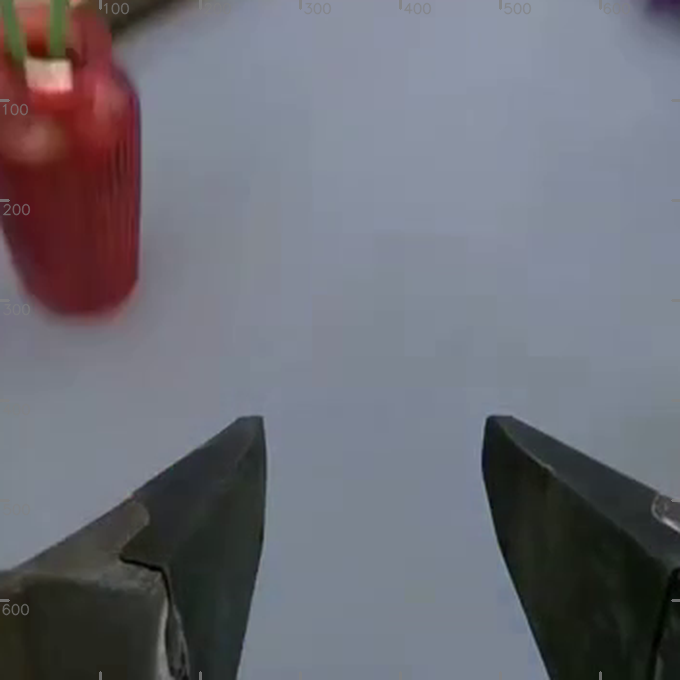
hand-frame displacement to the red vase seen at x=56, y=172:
left: 8.8 centimetres, then up: 3.9 centimetres, then forward: 9.2 centimetres
